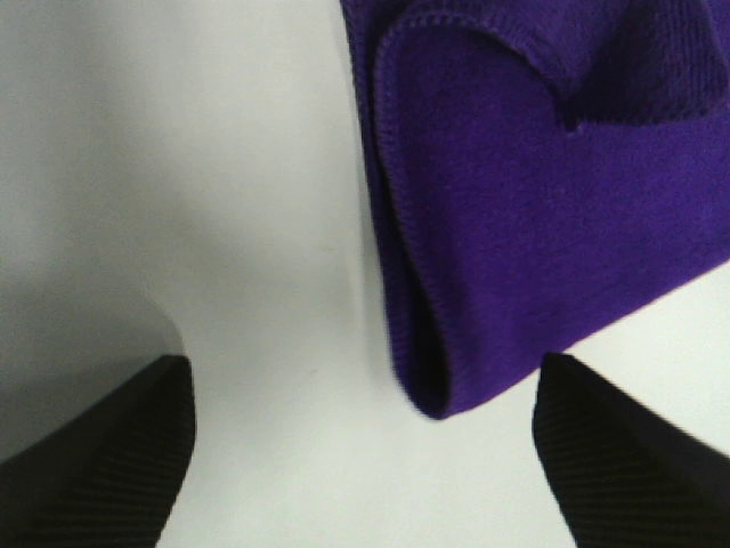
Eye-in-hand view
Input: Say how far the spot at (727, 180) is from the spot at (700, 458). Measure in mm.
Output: 185mm
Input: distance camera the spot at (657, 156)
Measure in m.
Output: 0.199m
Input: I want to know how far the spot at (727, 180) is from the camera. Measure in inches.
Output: 8.9in
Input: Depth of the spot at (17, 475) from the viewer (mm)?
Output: 74mm
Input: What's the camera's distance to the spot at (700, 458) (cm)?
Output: 7.9cm
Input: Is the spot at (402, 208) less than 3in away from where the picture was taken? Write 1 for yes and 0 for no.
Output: 0
